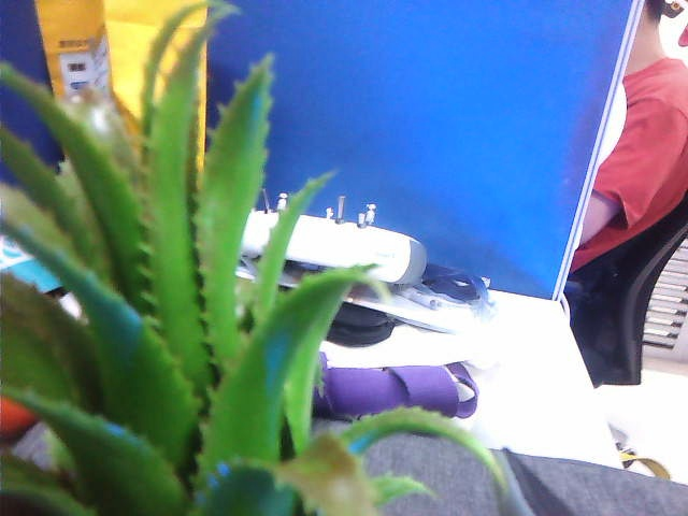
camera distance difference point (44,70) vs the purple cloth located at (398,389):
21cm
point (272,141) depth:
63cm
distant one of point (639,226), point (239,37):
point (639,226)
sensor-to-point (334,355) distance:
40cm
